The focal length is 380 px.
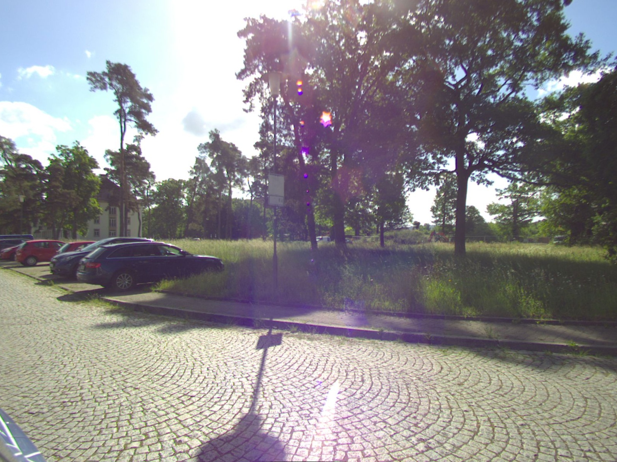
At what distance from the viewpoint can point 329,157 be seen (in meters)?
43.8

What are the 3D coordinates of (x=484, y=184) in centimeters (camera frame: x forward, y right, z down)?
(2708, 1234, -316)

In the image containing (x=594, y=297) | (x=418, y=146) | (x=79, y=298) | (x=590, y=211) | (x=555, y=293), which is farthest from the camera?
(x=590, y=211)

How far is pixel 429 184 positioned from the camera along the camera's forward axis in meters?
26.6

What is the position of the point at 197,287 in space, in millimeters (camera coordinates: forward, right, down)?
(10561, -3040, 1495)

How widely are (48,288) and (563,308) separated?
48.5 feet

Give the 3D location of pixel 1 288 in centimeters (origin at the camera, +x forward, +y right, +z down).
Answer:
(1218, -977, 178)

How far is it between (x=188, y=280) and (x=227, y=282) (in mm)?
1867

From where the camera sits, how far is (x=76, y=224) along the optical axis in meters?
72.9

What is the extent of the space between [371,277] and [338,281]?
0.83m

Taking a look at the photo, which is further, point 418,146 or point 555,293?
point 418,146

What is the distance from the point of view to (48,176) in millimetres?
62195

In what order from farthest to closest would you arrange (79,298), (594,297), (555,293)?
(79,298)
(594,297)
(555,293)

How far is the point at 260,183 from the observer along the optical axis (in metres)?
73.1

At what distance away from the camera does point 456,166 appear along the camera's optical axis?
2251cm

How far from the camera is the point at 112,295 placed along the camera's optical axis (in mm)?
11022

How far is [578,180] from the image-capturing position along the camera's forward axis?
1937 centimetres

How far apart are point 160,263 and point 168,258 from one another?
33 cm

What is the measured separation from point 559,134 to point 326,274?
1627 cm

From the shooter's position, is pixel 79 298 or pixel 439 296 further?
pixel 79 298

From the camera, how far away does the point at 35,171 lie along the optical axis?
194ft

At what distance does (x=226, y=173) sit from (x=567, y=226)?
54.1 metres

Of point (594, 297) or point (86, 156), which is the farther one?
point (86, 156)
